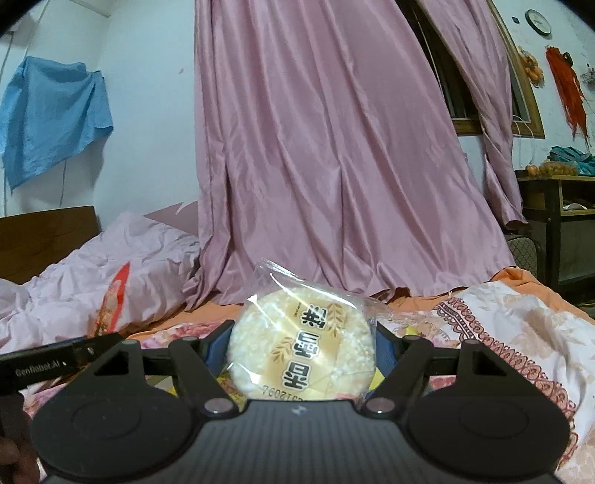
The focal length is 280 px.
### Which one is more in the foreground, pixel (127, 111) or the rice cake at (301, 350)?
The rice cake at (301, 350).

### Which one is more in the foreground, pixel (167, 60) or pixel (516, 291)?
Pixel (516, 291).

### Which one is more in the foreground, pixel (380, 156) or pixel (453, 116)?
Pixel (380, 156).

